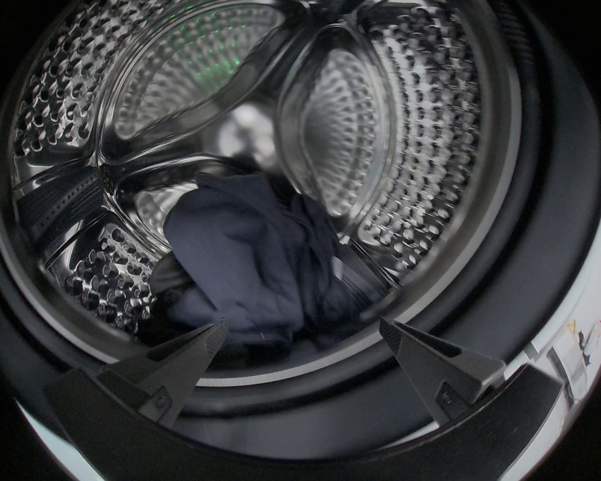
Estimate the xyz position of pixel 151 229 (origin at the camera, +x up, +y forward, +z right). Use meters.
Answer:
(0.016, 0.209, -0.245)

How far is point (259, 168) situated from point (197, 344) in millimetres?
205

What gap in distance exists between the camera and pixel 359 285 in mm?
206

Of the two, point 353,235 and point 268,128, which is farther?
point 353,235

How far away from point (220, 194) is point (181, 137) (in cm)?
12.4

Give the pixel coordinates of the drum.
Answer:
(408, 125)

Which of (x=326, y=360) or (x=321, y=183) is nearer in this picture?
(x=326, y=360)

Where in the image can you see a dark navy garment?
(250, 263)

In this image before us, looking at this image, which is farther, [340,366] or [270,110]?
[270,110]

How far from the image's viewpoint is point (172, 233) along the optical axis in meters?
0.105

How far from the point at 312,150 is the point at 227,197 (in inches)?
6.24

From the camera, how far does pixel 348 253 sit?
10.87 inches

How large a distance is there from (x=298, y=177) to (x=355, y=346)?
218 millimetres

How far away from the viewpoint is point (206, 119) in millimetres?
149

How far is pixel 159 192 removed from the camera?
18.6 cm

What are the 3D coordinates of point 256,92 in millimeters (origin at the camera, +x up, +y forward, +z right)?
(173, 147, -52)

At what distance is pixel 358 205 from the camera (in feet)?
1.011

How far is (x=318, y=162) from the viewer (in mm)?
237

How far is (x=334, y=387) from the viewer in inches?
3.46
